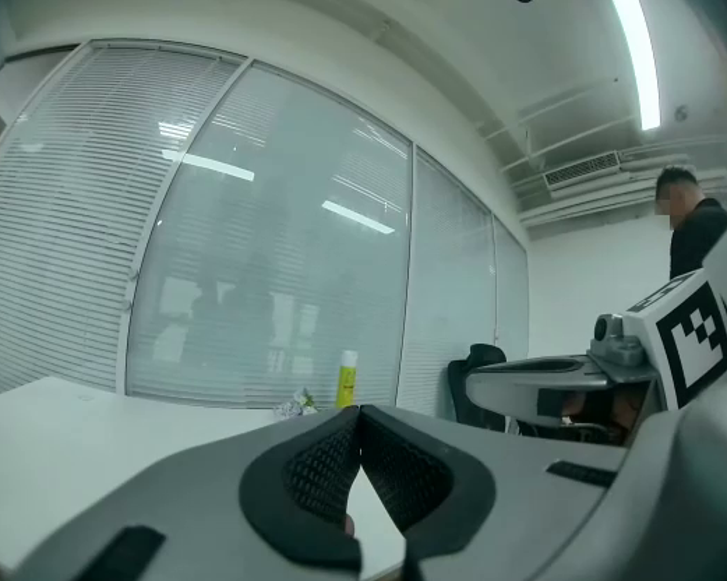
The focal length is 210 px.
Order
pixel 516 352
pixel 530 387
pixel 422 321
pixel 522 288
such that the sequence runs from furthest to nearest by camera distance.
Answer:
1. pixel 522 288
2. pixel 516 352
3. pixel 422 321
4. pixel 530 387

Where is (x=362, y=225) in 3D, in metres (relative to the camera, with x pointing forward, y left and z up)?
(0.921, 0.005, 0.289)

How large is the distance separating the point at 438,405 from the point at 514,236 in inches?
79.77

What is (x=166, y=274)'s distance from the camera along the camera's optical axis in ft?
1.62

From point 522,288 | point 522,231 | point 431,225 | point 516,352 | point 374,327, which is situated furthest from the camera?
point 522,231

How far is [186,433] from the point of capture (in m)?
0.33

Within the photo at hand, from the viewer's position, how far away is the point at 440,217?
1.27 meters

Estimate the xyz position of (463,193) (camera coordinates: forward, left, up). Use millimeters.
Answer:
(1513, -787, 766)

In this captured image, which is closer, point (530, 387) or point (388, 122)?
point (530, 387)

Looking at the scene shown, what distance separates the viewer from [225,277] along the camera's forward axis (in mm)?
597

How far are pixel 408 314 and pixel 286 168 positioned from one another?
0.84m

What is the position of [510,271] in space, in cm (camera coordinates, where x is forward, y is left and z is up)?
(186.5, -144.3, 20.3)

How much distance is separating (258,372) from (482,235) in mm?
1780

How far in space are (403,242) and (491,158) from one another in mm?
2112

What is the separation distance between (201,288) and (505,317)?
6.997 ft

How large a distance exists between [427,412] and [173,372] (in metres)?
1.19

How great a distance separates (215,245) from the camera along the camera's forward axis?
1.926 feet

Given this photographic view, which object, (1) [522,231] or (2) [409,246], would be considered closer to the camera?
(2) [409,246]

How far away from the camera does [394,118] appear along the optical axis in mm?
1175

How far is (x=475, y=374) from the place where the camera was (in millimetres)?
145

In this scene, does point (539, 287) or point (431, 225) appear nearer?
point (431, 225)

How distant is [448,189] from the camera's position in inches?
54.78

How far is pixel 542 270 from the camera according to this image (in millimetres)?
2184
